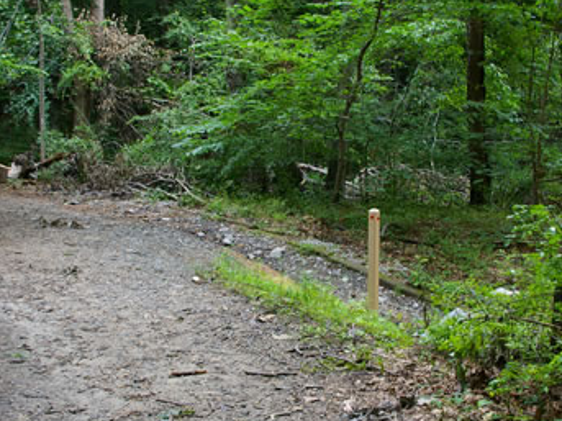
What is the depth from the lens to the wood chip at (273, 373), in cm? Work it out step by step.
Edges: (244, 373), (296, 375)
Real size across the line of sight ≈ 38.1 cm
Size in pixels = √((296 − 244)² + (375 − 373)²) = 52 px
Focal length ≈ 570 px
Distance from the camera = focal length × real size / size in pixels = 570 × 38.1 / 52 = 417.6 cm
